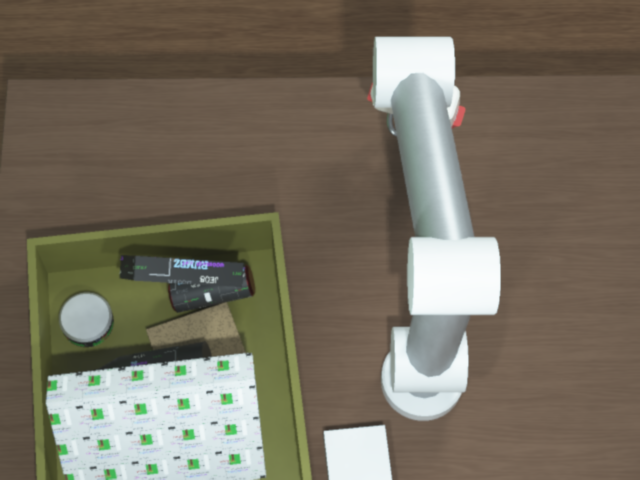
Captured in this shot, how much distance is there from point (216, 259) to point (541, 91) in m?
0.656

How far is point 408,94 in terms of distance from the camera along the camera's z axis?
1.842 m

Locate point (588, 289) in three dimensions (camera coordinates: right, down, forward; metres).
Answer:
(0.447, 0.082, 2.205)

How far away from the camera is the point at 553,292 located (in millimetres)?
2202

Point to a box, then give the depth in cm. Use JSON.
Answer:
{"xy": [181, 271], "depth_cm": 198.7}

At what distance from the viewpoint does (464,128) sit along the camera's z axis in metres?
2.321

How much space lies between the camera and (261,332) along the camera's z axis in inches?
85.06

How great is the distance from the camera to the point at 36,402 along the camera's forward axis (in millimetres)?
1986

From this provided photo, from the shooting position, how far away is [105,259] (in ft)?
7.128

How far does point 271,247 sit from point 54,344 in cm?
38.9

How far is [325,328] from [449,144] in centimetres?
48.8

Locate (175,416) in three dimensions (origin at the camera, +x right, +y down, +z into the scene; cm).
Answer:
(-20.6, 25.2, 188.7)

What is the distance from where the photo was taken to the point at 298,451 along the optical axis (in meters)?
2.013

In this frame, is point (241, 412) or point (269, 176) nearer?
point (241, 412)

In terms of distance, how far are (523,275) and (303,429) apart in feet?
1.603

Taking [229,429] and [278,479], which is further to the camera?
[278,479]

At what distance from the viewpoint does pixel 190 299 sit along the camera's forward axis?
2117 mm

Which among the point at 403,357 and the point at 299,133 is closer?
the point at 403,357
